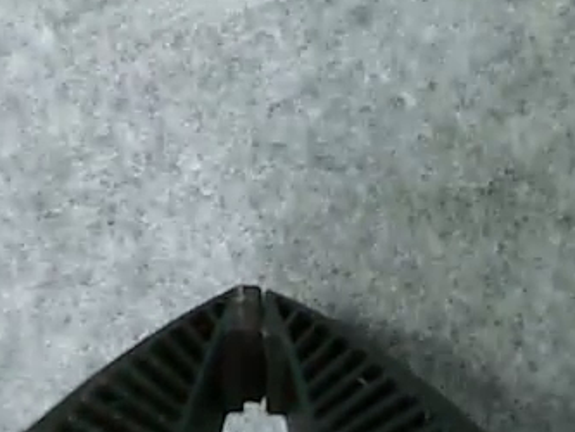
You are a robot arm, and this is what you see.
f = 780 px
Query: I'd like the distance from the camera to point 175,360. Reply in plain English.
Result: Along the camera's viewing axis, point 175,360 is 4.4 inches out.
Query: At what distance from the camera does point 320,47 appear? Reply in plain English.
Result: Point 320,47 lies at roughly 5.3 inches from the camera.
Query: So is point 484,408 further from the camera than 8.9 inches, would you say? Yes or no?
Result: No
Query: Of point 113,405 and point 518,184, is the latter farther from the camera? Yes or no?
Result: Yes
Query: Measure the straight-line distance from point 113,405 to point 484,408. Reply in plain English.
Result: Going straight from point 113,405 to point 484,408 covers 2.4 inches.
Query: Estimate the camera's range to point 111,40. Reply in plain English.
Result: Point 111,40 appears at a camera distance of 5.7 inches.
